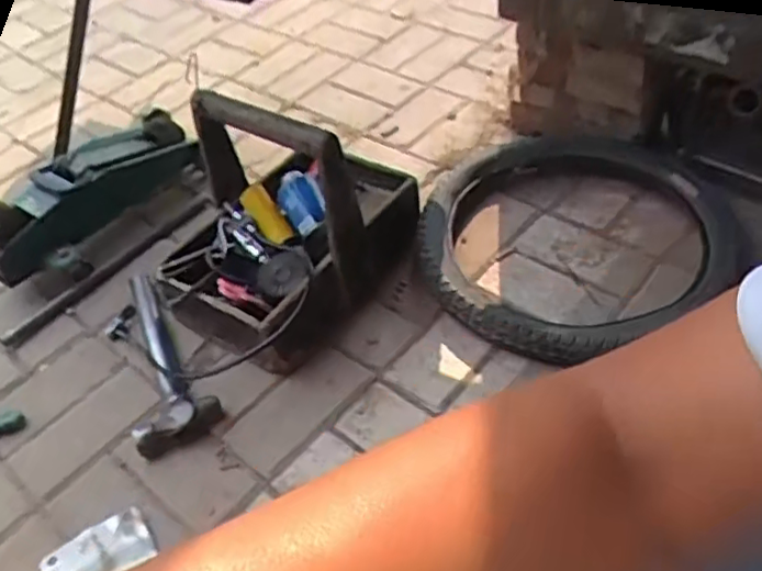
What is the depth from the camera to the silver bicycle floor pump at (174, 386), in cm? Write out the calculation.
Opposite edges: (130, 277), (213, 424)
Real size across the view ≈ 23.2 cm
Size in pixels = √((213 − 130)² + (424 − 277)²) = 169 px
Focal length ≈ 710 px
Depth = focal length × real size ÷ size in pixels = 710 × 23.2 ÷ 169 = 97.5 cm
